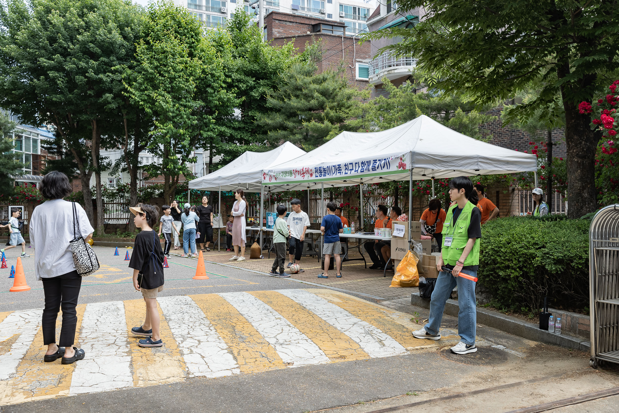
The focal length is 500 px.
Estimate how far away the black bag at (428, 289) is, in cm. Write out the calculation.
Edge pixels: (427, 277), (427, 298)
Real span ≈ 31.0 cm
Span in pixels = 298 - 277 = 21 px
Depth = focal length × real span / span in pixels = 500 × 31.0 / 21 = 738.1 cm
